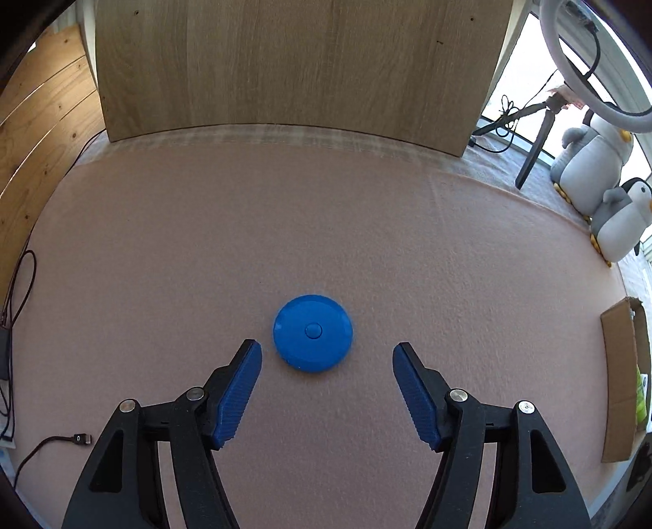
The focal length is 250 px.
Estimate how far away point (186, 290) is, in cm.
16.7
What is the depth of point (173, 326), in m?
0.15
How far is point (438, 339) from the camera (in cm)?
17.3
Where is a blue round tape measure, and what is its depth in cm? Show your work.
Location: (313, 329)
Endpoints: (293, 299), (331, 367)
Size in the image = sqrt((331 - 293)**2 + (367 - 299)**2) = 78 px
Real size ~ 4.9 cm
Depth = focal length * real size / size in the image = 250 * 4.9 / 78 = 15.7 cm
